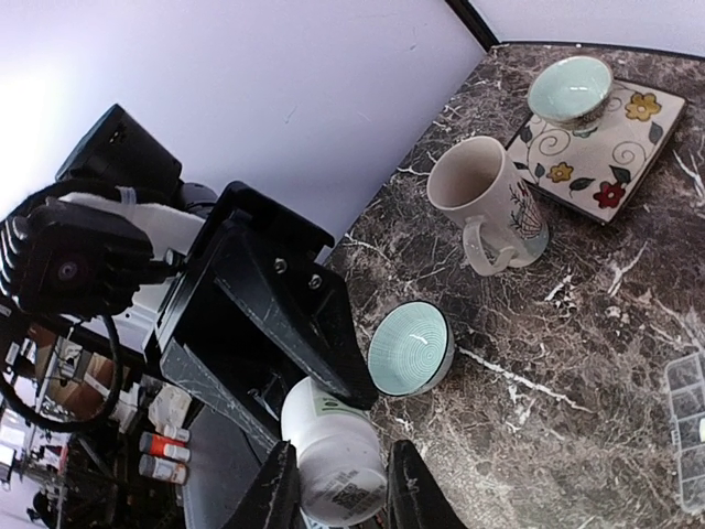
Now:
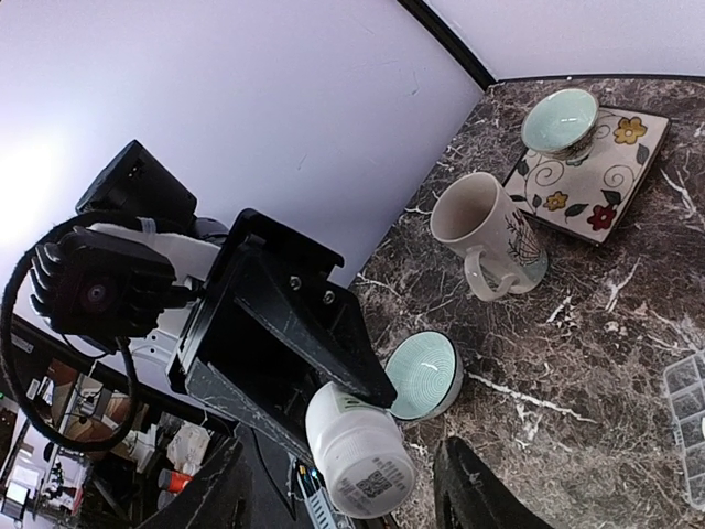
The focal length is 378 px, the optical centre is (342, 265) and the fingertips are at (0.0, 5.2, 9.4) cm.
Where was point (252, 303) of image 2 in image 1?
[233, 286]
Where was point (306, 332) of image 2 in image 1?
[288, 323]
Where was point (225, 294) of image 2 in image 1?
[205, 273]
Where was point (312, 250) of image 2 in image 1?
[301, 228]
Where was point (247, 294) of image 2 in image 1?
[228, 276]
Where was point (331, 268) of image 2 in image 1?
[320, 248]
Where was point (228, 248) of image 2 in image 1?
[212, 223]
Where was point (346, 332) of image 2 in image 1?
[330, 320]
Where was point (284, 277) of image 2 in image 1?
[269, 259]
